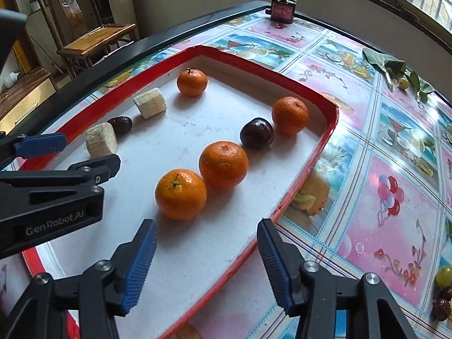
### After rotating the image a quarter turn to the right, would the orange at [181, 190] sit below or above the pale cut cylinder at [100, 137]?
below

### After rotating the image 180 degrees, does the pale cut cylinder at [100, 137] appear to the left of the orange at [181, 190]?
no

### If a horizontal line swept down the image from its top edge, which would it touch first, the pale cut cylinder at [100, 137] or the orange at [181, 190]?
the pale cut cylinder

